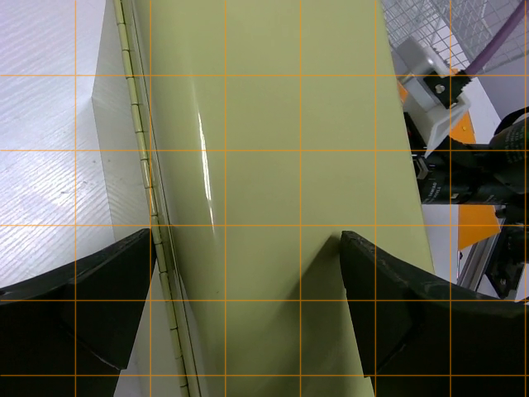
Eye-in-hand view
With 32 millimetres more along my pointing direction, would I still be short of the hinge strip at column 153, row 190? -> No.
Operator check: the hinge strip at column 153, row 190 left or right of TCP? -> Left.
